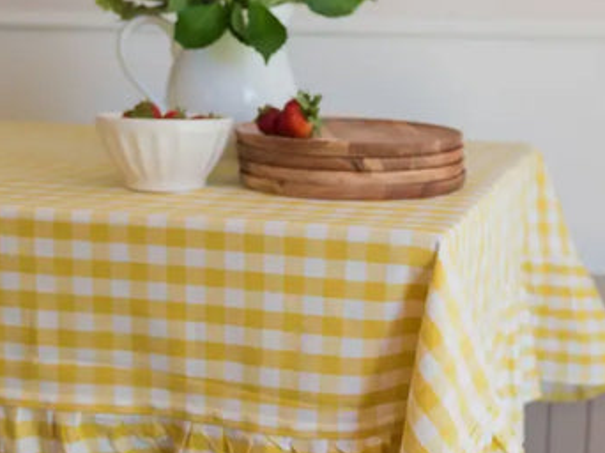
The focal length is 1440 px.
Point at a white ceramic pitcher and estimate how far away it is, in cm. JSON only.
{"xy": [214, 73], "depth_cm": 174.4}
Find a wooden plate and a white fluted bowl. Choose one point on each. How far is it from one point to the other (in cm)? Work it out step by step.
Wooden plate: pixel (354, 160), depth ≈ 154.5 cm
White fluted bowl: pixel (163, 151), depth ≈ 153.7 cm
Offset across the image ≈ 20.3 cm
Depth offset = 154.5 − 153.7 = 0.8 cm
Distance = √(offset across the image² + depth offset²) = √(20.3² + 0.8²) = 20.3 cm
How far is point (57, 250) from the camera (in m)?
1.479
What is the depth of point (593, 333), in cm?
199.4
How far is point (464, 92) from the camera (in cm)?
237.8
